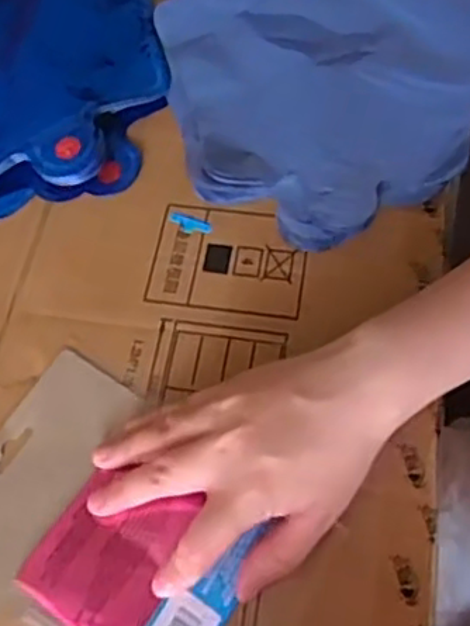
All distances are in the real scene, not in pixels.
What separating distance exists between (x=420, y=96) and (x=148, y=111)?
185 millimetres

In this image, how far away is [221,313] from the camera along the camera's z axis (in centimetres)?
46.6

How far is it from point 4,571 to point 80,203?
0.207 metres

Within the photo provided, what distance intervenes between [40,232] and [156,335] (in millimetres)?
104

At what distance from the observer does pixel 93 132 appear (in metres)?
0.489

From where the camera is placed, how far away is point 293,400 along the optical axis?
390 mm

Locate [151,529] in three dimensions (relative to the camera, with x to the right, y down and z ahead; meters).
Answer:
(-0.040, 0.102, 0.419)

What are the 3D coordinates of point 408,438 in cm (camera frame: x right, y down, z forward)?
(9.1, 6.3, 42.8)

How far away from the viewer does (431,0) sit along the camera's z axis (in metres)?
0.537

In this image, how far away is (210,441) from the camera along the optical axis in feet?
1.291

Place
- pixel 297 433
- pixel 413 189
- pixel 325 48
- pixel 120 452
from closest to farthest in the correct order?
pixel 297 433, pixel 120 452, pixel 413 189, pixel 325 48

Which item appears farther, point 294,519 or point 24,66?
point 24,66

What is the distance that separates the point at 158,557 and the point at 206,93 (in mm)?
280

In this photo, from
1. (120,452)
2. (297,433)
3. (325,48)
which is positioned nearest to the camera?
(297,433)

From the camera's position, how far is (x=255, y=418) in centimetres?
39.0

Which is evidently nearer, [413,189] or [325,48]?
[413,189]

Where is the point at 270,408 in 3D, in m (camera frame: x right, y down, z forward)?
(0.017, 0.043, 0.390)

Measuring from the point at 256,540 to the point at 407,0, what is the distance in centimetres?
37.5

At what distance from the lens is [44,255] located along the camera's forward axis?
1.607 ft

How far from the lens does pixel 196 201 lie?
0.494m

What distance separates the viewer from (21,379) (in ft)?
1.511

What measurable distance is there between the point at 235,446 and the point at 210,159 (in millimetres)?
185

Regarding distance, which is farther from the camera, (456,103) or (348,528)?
(456,103)
